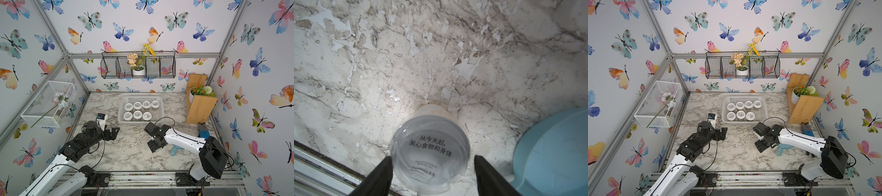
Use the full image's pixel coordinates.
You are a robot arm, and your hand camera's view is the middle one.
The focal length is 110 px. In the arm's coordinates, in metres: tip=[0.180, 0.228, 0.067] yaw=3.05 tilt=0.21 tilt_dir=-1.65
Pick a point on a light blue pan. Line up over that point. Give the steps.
Light blue pan: at (554, 156)
Where the gripper would land: (431, 126)
Offset right in the picture ≈ 0.177 m
Offset up in the picture ≈ -0.040 m
Picture right, in the arm's axes = (cos(yaw), sin(yaw)) = (cos(3.05), sin(3.05)) = (-0.996, 0.091)
Picture up, in the arm's axes = (-sin(yaw), cos(yaw)) = (-0.091, -0.996)
Move = offset right × picture right + offset up × picture up = 0.177 × (-0.996, 0.091) + (-0.040) × (-0.091, -0.996) = (-0.173, 0.056) m
Target = tip + move = (0.180, 0.228) + (-0.173, 0.056) = (0.007, 0.284) m
Distance to move = √((-0.173)² + 0.056²) = 0.182 m
Lined up before moving (within 0.02 m)? 0.182 ≥ 0.02, so no
